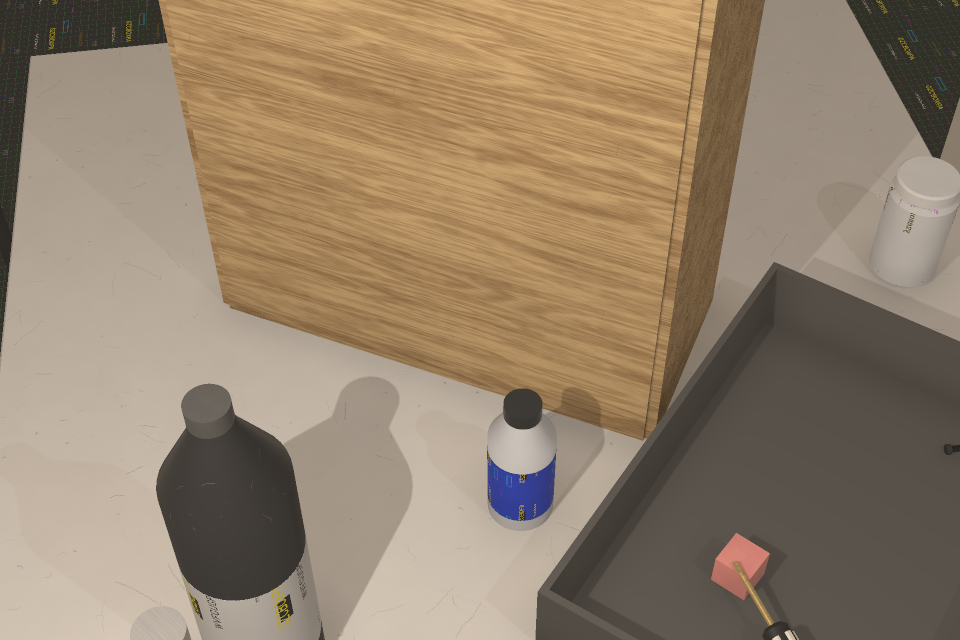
The picture puts the bottle at 237,526 at a depth of 86 centimetres.
The 3D distance between the jar at 916,221 and the cube at 747,561 comes to 37 centimetres.
Comparing the cube at 747,561 and the jar at 916,221, the more distant object is the jar.
Between the surface at 391,106 and the surface at 595,447, the one that lies farther from the camera is the surface at 595,447.
The actual distance between the surface at 595,447 and the bottle at 237,526 is close to 42 centimetres.
The range from the camera to the surface at 469,284 is 114 centimetres.
In this image, the depth of the surface at 758,8 is roughly 104 centimetres.
In this image, the depth of the surface at 749,478 is roughly 117 centimetres.
